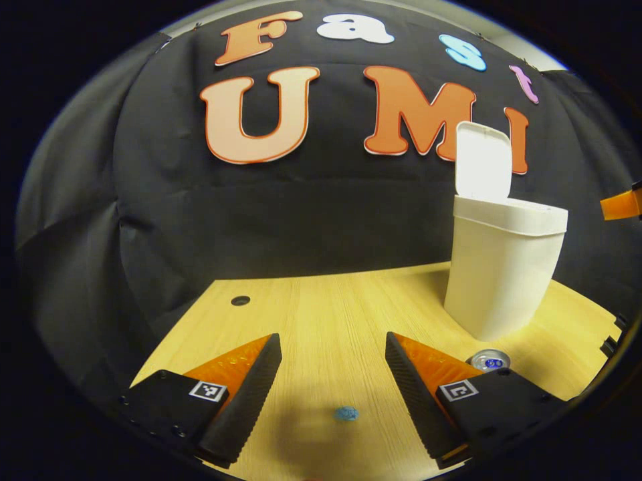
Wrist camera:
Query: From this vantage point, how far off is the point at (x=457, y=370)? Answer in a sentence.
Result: The point at (x=457, y=370) has a depth from the camera of 75mm.
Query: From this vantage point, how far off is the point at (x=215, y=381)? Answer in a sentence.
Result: The point at (x=215, y=381) has a depth from the camera of 75mm.
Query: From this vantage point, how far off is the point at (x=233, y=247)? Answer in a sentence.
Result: The point at (x=233, y=247) has a depth from the camera of 598mm.
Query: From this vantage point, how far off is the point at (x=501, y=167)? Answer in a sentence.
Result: The point at (x=501, y=167) has a depth from the camera of 357mm.
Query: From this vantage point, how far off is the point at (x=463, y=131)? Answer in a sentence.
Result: The point at (x=463, y=131) has a depth from the camera of 324mm.
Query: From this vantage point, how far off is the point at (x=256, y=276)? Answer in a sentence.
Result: The point at (x=256, y=276) has a depth from the camera of 642mm.
